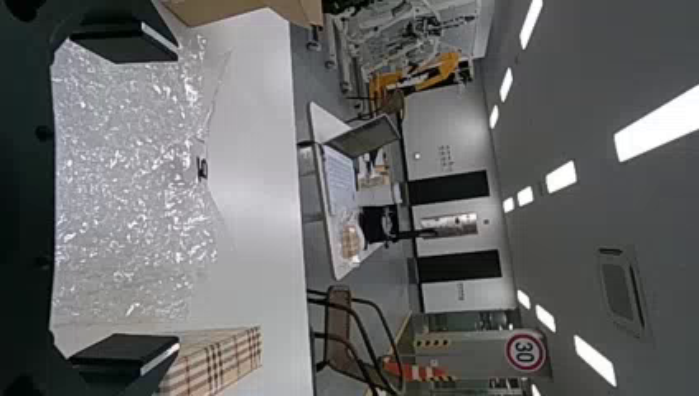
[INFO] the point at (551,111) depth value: 499cm
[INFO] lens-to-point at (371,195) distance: 157cm
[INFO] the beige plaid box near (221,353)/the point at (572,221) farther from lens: the point at (572,221)
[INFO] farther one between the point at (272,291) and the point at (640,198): the point at (640,198)
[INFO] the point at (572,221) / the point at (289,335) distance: 515cm
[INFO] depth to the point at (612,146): 345cm
